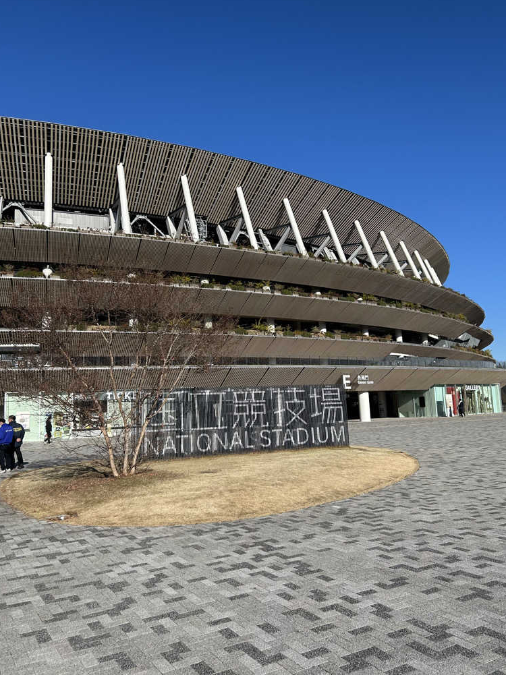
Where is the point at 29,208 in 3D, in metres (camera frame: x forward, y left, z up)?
(37.55, 17.46, 10.07)

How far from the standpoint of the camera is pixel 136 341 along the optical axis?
17020 mm

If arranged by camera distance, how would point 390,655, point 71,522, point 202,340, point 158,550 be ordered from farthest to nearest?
point 202,340
point 71,522
point 158,550
point 390,655

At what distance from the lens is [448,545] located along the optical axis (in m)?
6.66

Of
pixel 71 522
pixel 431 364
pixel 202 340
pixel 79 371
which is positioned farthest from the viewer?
pixel 431 364

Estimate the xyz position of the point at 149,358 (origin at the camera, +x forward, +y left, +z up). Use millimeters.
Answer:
(14942, 3210, -644)

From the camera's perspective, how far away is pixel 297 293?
3696 centimetres

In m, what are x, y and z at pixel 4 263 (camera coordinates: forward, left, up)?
(31.62, 16.32, 4.84)

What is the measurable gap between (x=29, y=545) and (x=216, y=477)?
5.87 metres

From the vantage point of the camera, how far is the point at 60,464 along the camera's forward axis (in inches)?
696

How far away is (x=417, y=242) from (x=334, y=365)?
26.0 metres

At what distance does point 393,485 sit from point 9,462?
500 inches

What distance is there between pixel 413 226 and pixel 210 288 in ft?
99.6

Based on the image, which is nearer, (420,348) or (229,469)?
(229,469)

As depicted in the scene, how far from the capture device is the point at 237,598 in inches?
205

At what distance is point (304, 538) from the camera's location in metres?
7.47

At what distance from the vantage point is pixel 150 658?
403 centimetres

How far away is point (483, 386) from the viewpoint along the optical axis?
5263 cm

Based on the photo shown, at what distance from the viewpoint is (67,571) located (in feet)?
21.1

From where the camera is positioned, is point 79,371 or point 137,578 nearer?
point 137,578

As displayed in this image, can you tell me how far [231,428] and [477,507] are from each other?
10834 mm

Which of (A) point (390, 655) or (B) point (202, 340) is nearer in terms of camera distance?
(A) point (390, 655)

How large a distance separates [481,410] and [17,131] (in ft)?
164
